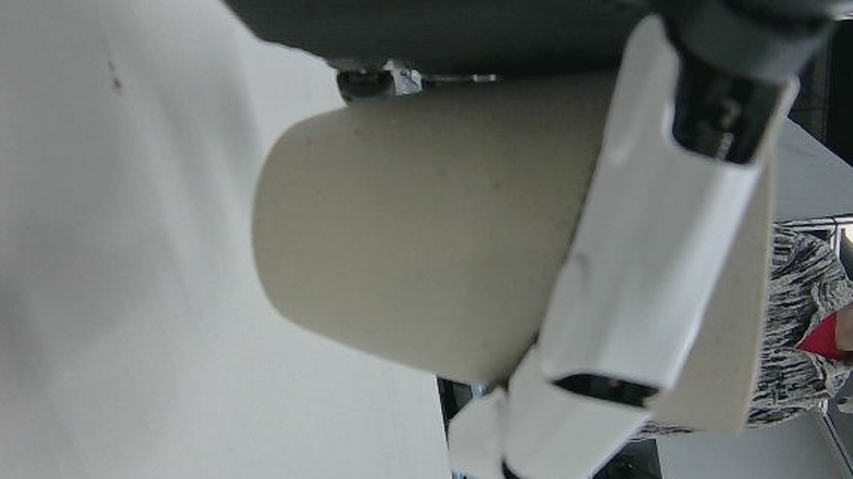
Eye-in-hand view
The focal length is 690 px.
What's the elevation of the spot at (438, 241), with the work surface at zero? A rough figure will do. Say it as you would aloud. thirteen centimetres
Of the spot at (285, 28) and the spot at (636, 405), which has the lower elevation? the spot at (285, 28)
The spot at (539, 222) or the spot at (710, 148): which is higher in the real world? the spot at (710, 148)
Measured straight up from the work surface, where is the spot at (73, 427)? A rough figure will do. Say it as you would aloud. zero centimetres
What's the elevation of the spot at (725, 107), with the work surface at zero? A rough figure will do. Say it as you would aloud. seventeen centimetres
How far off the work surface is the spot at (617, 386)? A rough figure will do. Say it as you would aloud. fifteen centimetres
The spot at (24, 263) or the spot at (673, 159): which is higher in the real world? the spot at (673, 159)
